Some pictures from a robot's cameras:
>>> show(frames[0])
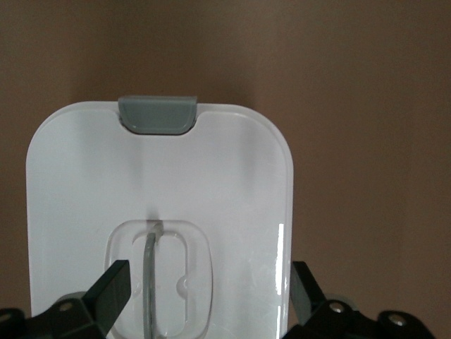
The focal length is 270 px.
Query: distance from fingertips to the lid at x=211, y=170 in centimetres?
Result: 9.5 centimeters.
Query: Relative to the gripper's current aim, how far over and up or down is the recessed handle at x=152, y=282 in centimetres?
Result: Left 5.7 centimeters; down 4.2 centimeters.
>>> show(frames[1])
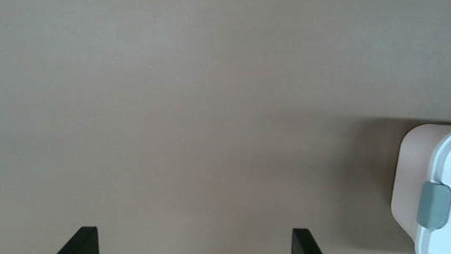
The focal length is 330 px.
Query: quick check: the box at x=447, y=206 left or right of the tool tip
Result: Right.
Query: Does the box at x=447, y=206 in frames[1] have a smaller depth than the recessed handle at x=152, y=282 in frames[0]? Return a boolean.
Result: False
